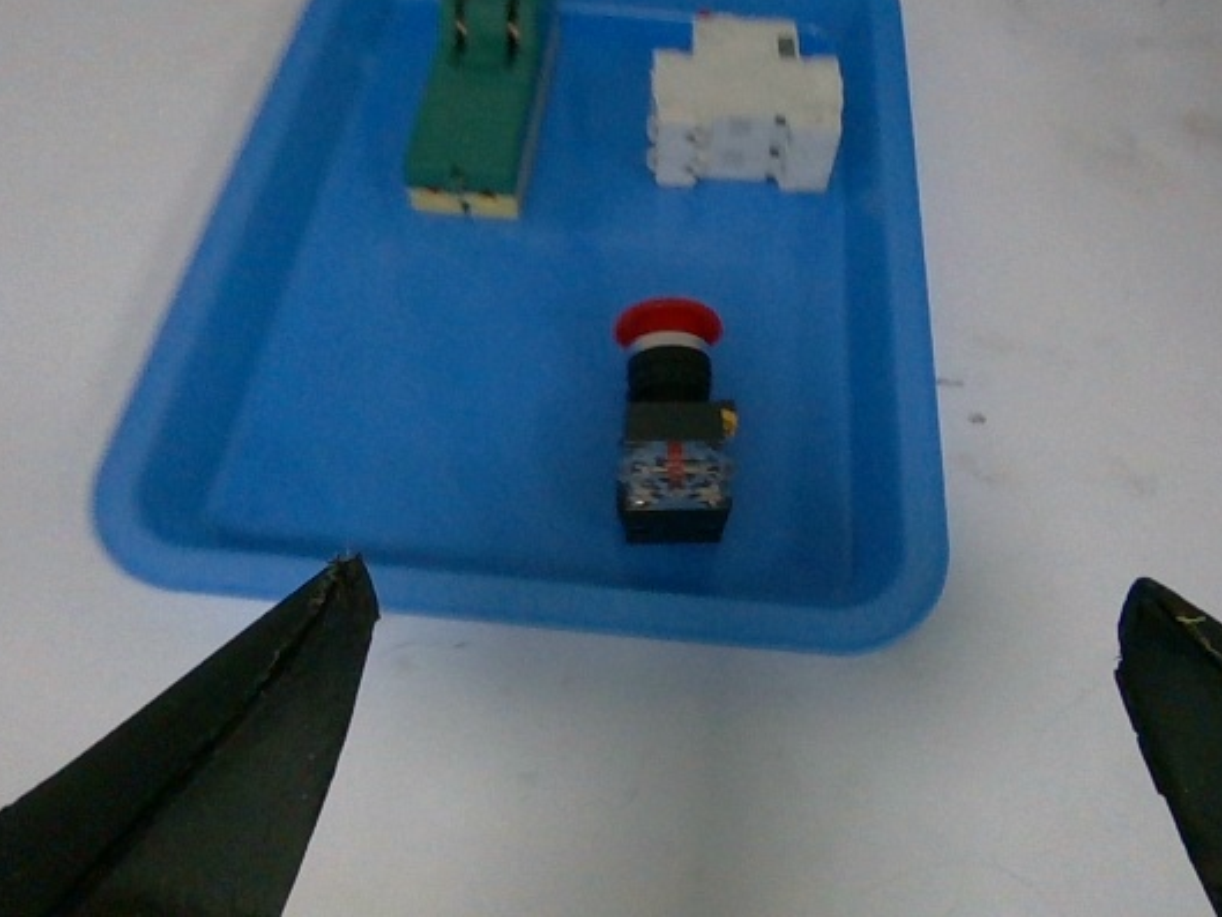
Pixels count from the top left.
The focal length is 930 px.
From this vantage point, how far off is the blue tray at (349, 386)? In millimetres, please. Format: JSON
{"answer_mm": 341}
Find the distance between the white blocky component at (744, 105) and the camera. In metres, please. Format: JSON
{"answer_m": 0.375}
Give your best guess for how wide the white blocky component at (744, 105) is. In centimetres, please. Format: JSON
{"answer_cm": 7.7}
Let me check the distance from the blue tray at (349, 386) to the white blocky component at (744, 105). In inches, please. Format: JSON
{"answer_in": 7.5}
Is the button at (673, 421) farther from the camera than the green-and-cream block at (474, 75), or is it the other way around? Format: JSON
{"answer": "green-and-cream block"}
